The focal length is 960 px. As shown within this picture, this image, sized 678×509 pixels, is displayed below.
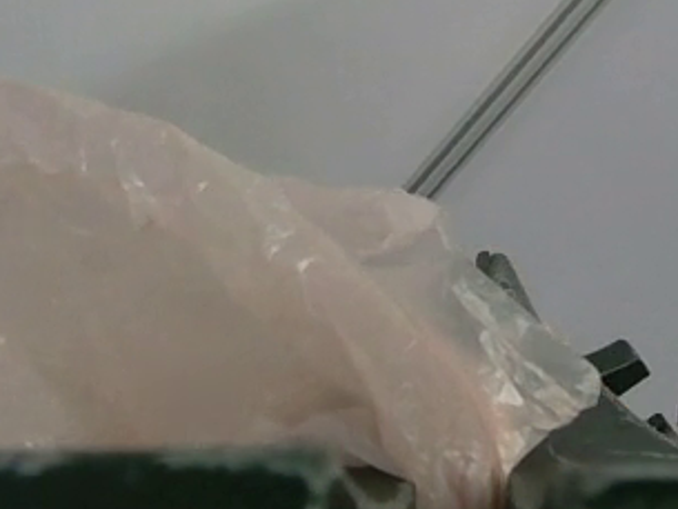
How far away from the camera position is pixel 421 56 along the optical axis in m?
0.989

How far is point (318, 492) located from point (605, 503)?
10 millimetres

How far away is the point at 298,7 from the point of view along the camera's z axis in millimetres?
875

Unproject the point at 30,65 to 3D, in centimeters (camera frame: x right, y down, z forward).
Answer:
(-24.3, -15.3, 79.9)

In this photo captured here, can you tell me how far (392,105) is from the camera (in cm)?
102.4

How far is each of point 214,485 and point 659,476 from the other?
0.60 inches

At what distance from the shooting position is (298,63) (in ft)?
3.031

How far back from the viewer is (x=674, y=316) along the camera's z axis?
0.901m

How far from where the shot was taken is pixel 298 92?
0.950 m

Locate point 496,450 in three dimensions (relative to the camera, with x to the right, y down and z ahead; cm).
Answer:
(1.3, 1.6, 7.9)

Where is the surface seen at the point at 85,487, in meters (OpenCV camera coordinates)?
(-0.009, 0.008, 0.036)

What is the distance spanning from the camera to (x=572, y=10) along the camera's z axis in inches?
40.07

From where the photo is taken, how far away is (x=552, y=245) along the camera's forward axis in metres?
1.007

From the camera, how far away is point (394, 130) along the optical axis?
1.055 metres
